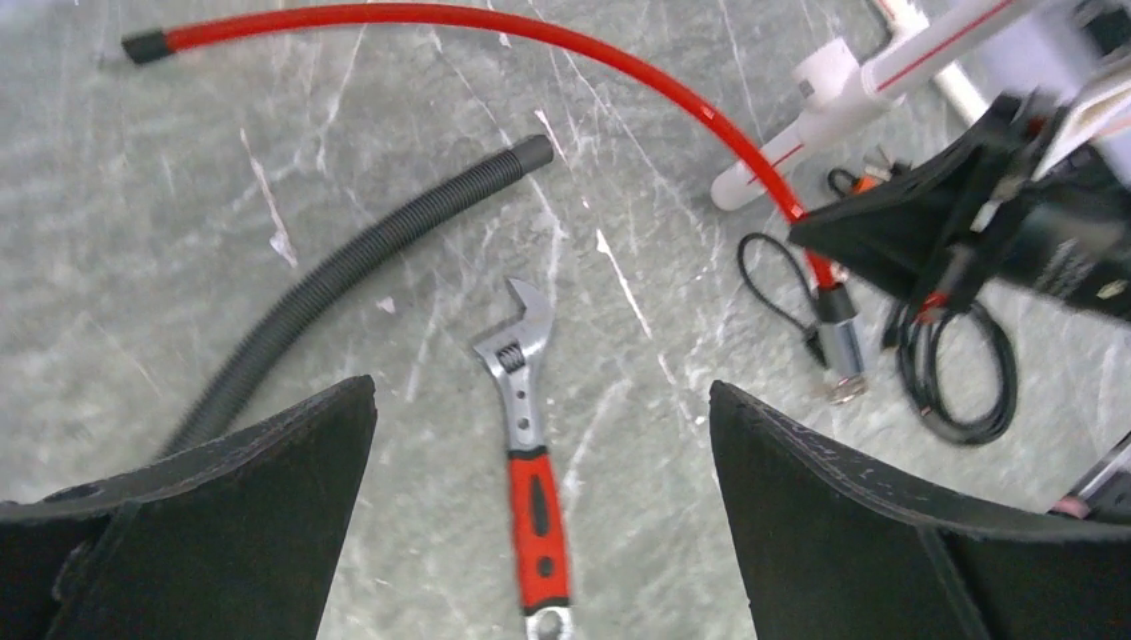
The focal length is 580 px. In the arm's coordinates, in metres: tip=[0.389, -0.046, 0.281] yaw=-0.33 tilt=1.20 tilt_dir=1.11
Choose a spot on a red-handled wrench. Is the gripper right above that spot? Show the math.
Red-handled wrench: pixel (512, 350)
Spot straight below the gripper: (426, 454)
Offset right in the image ≈ 0.054 m
Offset up in the image ≈ 0.074 m
Image right, in the arm's axes = (cos(yaw), sin(yaw)) = (cos(-0.33), sin(-0.33)) = (0.946, -0.324)
Image up, in the arm's axes = (-sin(yaw), cos(yaw)) = (0.324, 0.946)
Move = offset right * image right + offset up * image up = 0.054 * (0.946, -0.324) + 0.074 * (0.324, 0.946) = (0.075, 0.053) m
Target = tip + move = (0.389, -0.046) + (0.075, 0.053) = (0.464, 0.007) m
Distance to move = sqrt(0.075^2 + 0.053^2) = 0.092 m
Lined up (within 0.02 m)? 0.092 >= 0.02, so no
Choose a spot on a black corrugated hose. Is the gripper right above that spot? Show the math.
Black corrugated hose: pixel (343, 270)
Spot straight below the gripper: (426, 454)
Offset right in the image ≈ -0.066 m
Offset up in the image ≈ 0.116 m
Image right, in the arm's axes = (cos(yaw), sin(yaw)) = (cos(-0.33), sin(-0.33)) = (0.946, -0.324)
Image up, in the arm's axes = (-sin(yaw), cos(yaw)) = (0.324, 0.946)
Move = offset right * image right + offset up * image up = -0.066 * (0.946, -0.324) + 0.116 * (0.324, 0.946) = (-0.025, 0.131) m
Target = tip + move = (0.389, -0.046) + (-0.025, 0.131) = (0.364, 0.085) m
Distance to move = sqrt((-0.025)^2 + 0.131^2) = 0.133 m
Lined up (within 0.02 m)? 0.133 >= 0.02, so no
